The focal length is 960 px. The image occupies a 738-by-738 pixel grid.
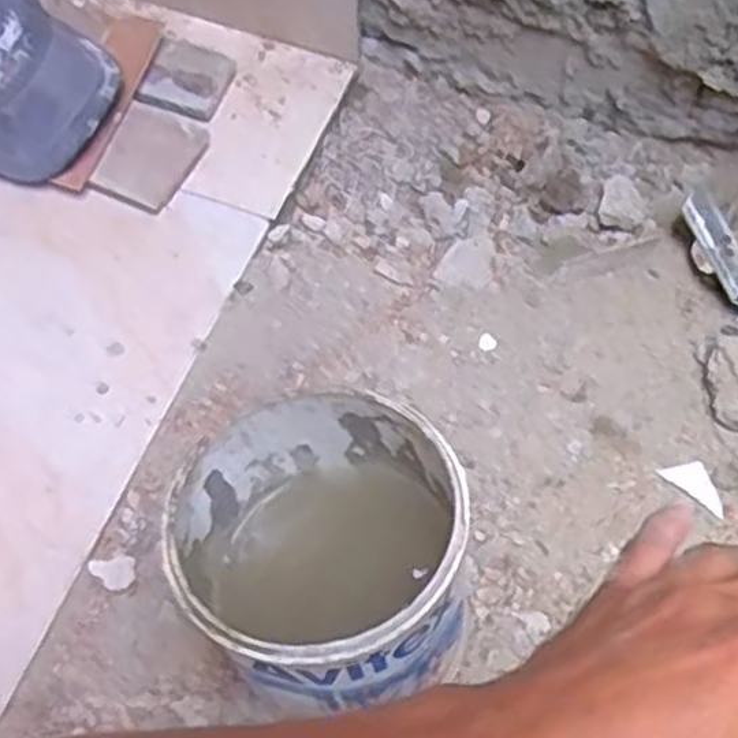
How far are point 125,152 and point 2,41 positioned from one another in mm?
128

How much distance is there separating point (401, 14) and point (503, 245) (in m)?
0.23

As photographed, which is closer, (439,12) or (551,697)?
(551,697)

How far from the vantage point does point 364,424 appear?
0.64 meters

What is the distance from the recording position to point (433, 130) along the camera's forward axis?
941 millimetres

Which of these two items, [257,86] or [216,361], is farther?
[257,86]

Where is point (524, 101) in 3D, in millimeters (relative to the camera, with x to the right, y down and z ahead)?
(149, -252, 941)

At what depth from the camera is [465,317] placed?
855mm

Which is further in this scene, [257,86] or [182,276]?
[257,86]

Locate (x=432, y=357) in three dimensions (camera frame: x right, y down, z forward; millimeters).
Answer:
(55, -9, 832)

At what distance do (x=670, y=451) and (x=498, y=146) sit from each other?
34.7 centimetres

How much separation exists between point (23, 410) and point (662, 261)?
0.55 meters

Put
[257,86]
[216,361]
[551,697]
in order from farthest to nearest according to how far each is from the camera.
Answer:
[257,86] → [216,361] → [551,697]

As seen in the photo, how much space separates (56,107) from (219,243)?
0.568 feet

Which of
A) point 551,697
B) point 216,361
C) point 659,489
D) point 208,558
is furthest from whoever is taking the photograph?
point 216,361

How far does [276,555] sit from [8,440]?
0.760 feet

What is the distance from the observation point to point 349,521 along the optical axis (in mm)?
774

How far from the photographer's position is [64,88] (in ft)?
2.86

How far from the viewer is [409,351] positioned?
837mm

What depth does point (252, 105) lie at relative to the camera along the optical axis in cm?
94.1

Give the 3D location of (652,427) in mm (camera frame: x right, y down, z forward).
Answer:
(231, 47, 770)

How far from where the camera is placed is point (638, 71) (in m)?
0.86

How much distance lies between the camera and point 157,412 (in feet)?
2.64
